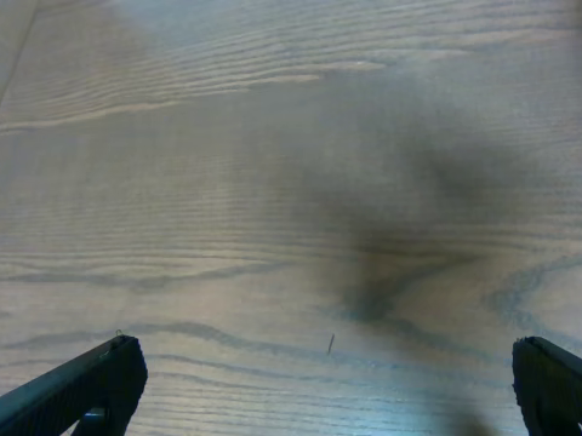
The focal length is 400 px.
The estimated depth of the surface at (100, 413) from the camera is 0.09 metres.
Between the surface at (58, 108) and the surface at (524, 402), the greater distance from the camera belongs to the surface at (58, 108).
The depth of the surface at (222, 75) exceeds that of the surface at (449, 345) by 0.16 metres.
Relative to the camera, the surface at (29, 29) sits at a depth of 0.59 metres.
